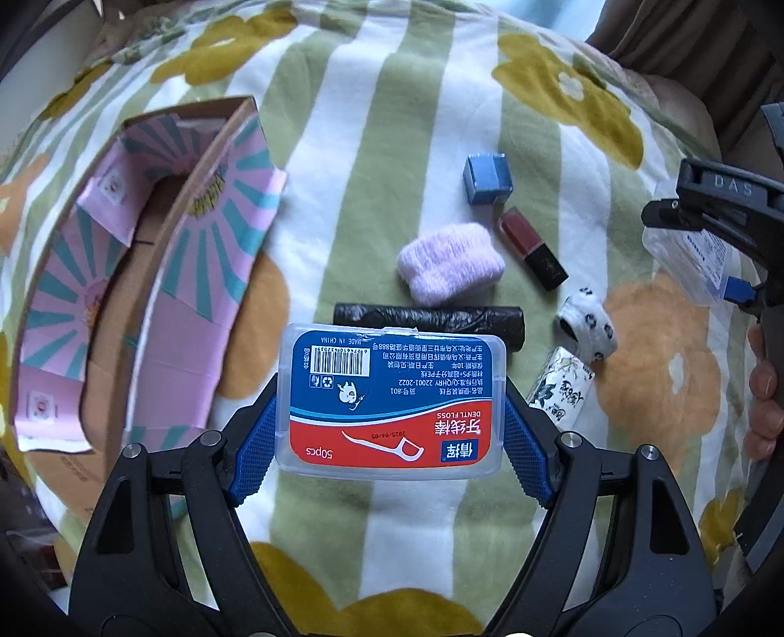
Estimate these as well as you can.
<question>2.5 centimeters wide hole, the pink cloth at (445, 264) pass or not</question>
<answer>no</answer>
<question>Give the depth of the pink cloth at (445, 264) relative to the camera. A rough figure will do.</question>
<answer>25 centimeters</answer>
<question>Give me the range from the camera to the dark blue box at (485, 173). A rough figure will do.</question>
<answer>26 centimeters</answer>
